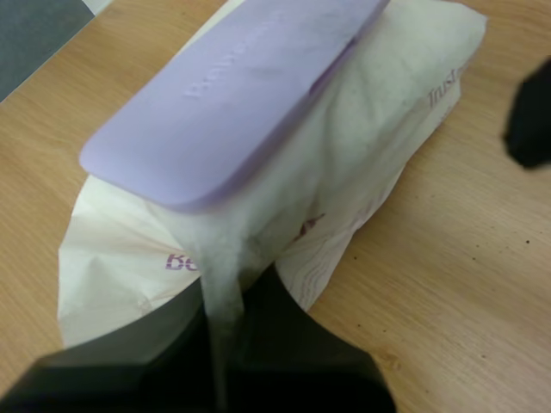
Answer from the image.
Q: Would you say the lavender lid @ (233, 82) lies more than 0.2 metres from where the camera is?
[A] Yes
[B] No
A: [B]
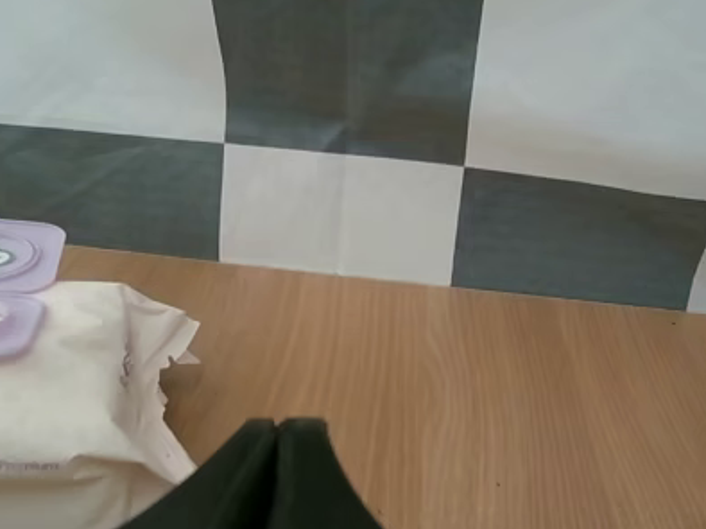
Q: Would you say the surface at (563, 158) lies more than 0.2 metres from where the camera is?
[A] Yes
[B] No
A: [A]
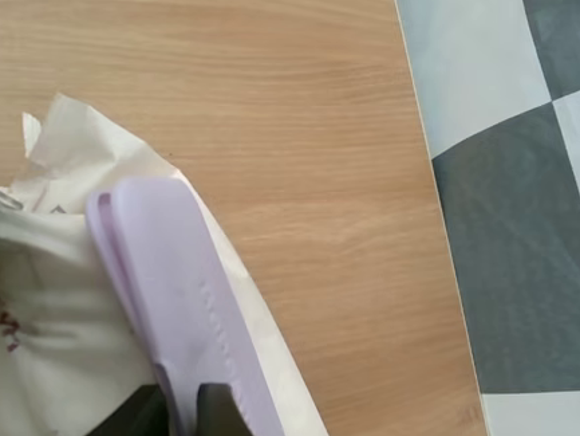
Q: Would you say the purple lid @ (202, 303) lies more than 0.06 metres from where the camera is?
[A] No
[B] Yes
A: [B]
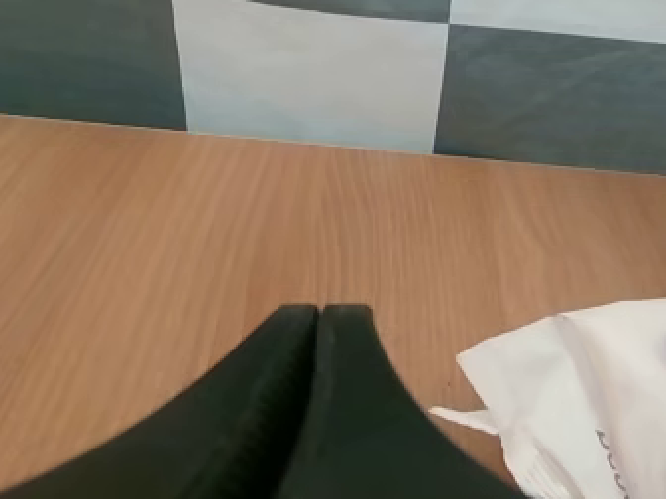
Q: Would you say the surface at (324, 276) lies more than 0.5 metres from where the camera is?
[A] No
[B] Yes
A: [A]
